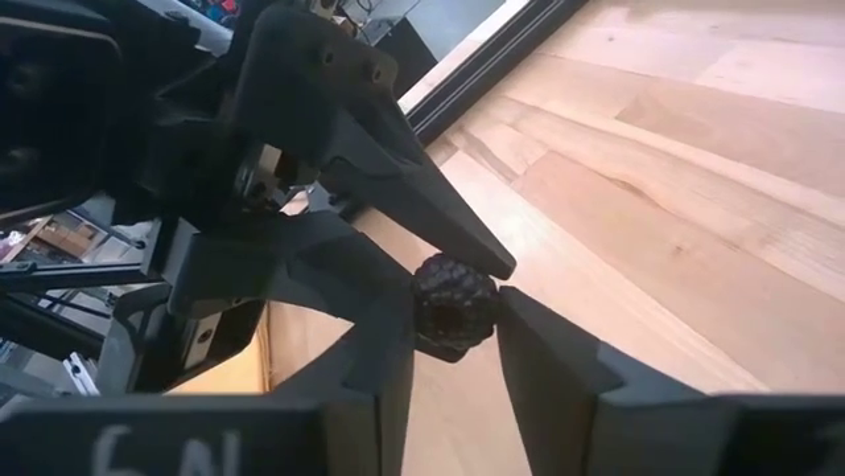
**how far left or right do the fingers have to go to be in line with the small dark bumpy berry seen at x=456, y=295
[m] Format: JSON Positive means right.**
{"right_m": -0.002}

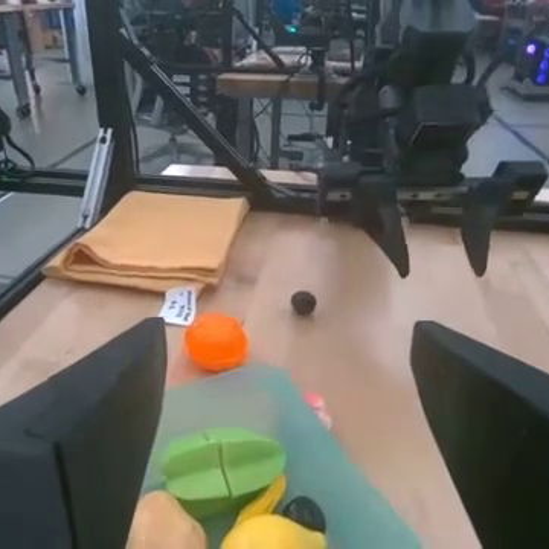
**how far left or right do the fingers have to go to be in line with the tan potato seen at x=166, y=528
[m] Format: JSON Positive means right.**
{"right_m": -0.049}

